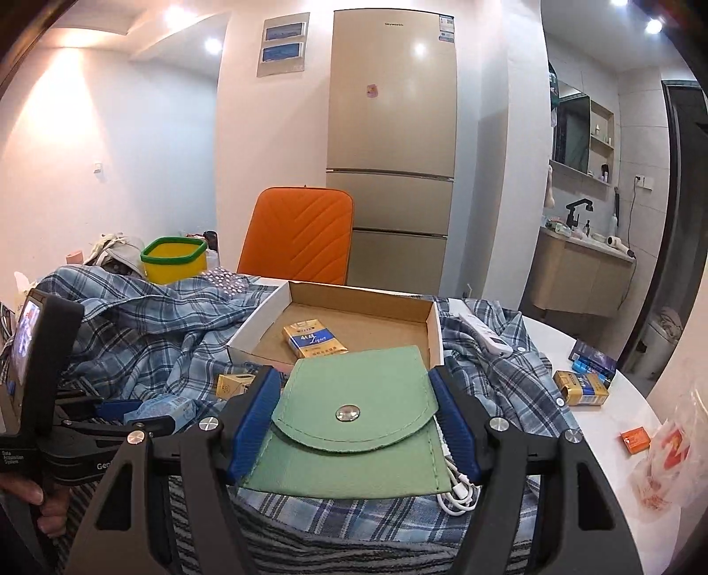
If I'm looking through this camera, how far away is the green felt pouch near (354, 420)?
9.4 cm
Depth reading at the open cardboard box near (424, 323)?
41.8 cm
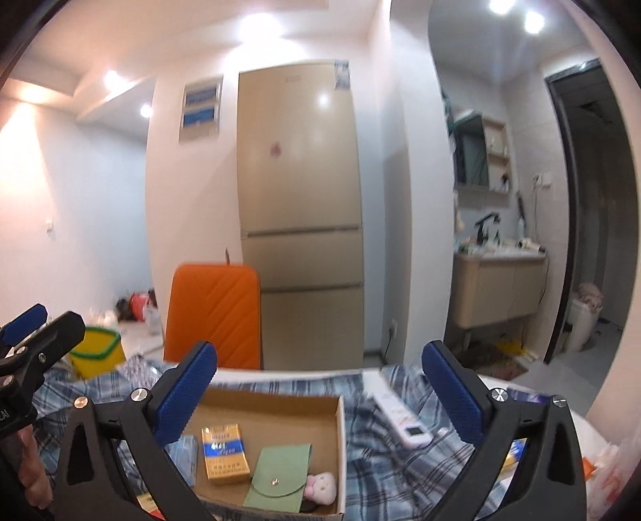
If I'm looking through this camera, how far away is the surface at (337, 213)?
99.2 cm
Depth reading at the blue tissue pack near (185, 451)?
20.7 cm
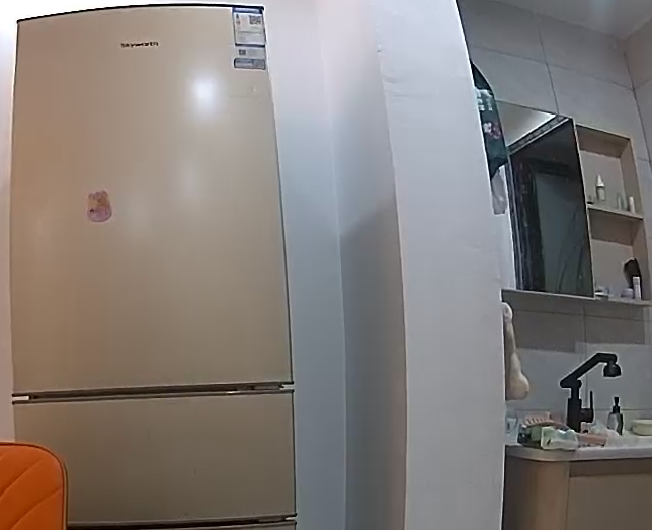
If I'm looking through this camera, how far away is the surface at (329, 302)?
172.4 cm
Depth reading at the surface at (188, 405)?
107.3 cm
